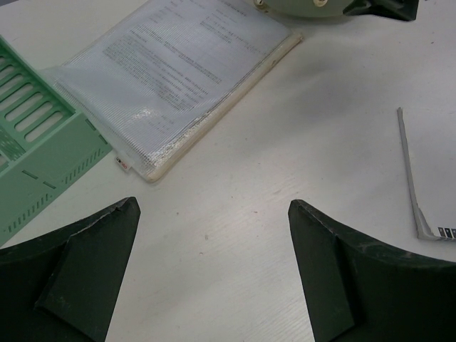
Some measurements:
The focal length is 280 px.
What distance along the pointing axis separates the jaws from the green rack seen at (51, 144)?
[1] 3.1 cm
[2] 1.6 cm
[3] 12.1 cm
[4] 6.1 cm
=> [3] 12.1 cm
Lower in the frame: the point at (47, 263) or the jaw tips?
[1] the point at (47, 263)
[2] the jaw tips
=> [1] the point at (47, 263)
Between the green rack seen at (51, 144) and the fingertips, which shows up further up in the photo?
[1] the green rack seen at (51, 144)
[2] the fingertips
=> [1] the green rack seen at (51, 144)
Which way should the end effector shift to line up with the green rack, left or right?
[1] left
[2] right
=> [1] left
